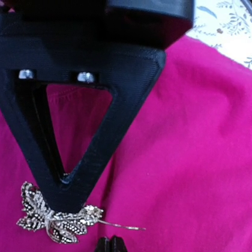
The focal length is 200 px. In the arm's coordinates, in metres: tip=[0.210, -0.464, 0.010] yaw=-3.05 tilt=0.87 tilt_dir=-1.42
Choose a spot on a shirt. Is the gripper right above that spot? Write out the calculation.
Shirt: at (207, 156)
Spot straight below the gripper: (111, 244)
Offset right in the image ≈ 0.056 m
Offset up in the image ≈ 0.045 m
Image right, in the arm's axes = (cos(yaw), sin(yaw)) = (cos(-3.05), sin(-3.05)) = (-0.996, -0.091)
Image up, in the arm's axes = (-sin(yaw), cos(yaw)) = (0.091, -0.996)
Move = offset right * image right + offset up * image up = 0.056 * (-0.996, -0.091) + 0.045 * (0.091, -0.996) = (-0.052, -0.050) m
Target = tip + move = (0.210, -0.464) + (-0.052, -0.050) = (0.158, -0.514) m
Length of the move = sqrt((-0.052)^2 + (-0.050)^2) = 0.072 m
Lined up (within 0.02 m)? 0.072 >= 0.02, so no
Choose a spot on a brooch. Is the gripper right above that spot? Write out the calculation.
Brooch: at (54, 219)
Spot straight below the gripper: (111, 244)
Offset right in the image ≈ -0.030 m
Offset up in the image ≈ 0.013 m
Image right, in the arm's axes = (cos(yaw), sin(yaw)) = (cos(-3.05), sin(-3.05)) = (-0.996, -0.091)
Image up, in the arm's axes = (-sin(yaw), cos(yaw)) = (0.091, -0.996)
Move = offset right * image right + offset up * image up = -0.030 * (-0.996, -0.091) + 0.013 * (0.091, -0.996) = (0.031, -0.010) m
Target = tip + move = (0.210, -0.464) + (0.031, -0.010) = (0.241, -0.474) m
Length of the move = sqrt(0.031^2 + (-0.010)^2) = 0.033 m
Lined up (within 0.02 m)? 0.033 >= 0.02, so no
